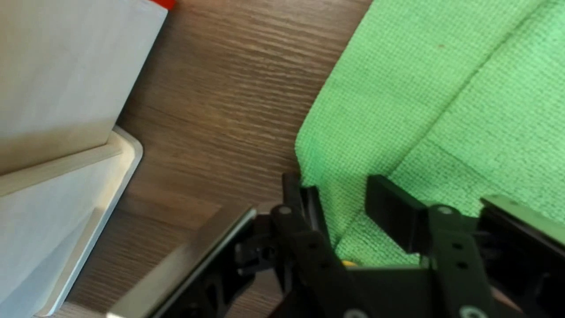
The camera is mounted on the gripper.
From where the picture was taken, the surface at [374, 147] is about 16.7 cm away.
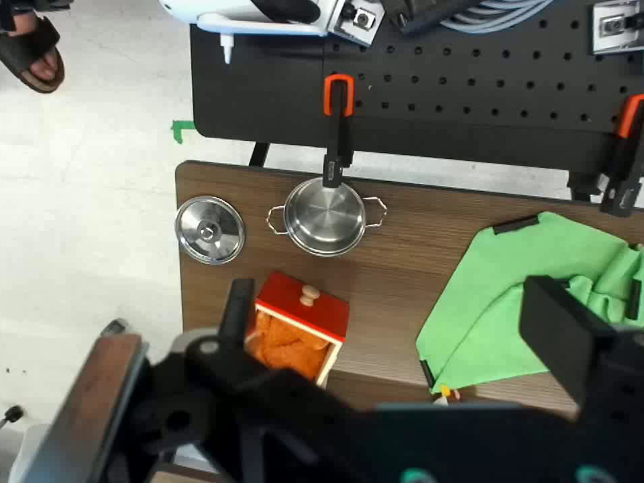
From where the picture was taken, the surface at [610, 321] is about 58.8 cm away.
